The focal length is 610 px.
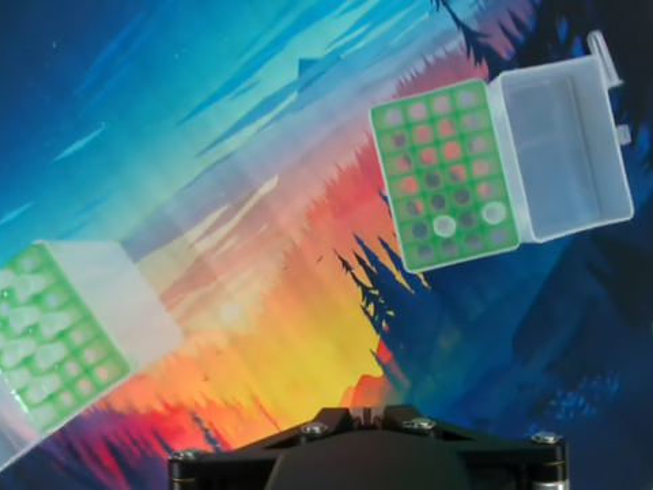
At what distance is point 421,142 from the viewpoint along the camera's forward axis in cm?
44.2

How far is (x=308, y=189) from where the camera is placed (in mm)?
592

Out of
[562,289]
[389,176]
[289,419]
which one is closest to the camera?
[389,176]

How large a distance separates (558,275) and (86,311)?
0.408 m

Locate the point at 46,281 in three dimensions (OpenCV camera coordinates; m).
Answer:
(-0.211, 0.028, 0.485)

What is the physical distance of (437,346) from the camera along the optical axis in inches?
22.88

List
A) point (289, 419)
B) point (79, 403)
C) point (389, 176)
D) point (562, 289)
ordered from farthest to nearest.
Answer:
point (289, 419) > point (562, 289) > point (79, 403) > point (389, 176)

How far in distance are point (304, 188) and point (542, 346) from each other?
0.892 ft

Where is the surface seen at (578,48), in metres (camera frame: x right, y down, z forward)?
(0.231, -0.180, 0.552)

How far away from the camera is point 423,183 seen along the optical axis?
44.3 centimetres

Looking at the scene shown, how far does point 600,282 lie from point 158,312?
423 mm

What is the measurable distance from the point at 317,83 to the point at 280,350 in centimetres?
25.8

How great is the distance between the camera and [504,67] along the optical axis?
56.1cm

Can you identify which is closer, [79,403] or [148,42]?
[79,403]

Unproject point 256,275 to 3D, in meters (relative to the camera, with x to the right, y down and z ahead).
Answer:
(-0.068, 0.030, 0.602)

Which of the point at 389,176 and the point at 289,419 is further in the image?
the point at 289,419

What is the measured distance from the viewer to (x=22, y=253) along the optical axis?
1.606 feet

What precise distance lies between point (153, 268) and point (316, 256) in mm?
161

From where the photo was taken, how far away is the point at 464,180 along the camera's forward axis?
17.23 inches

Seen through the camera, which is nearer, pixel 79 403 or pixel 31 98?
pixel 79 403

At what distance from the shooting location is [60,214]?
62.5 cm

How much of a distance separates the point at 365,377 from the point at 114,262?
26.4 cm

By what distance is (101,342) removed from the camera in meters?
0.487
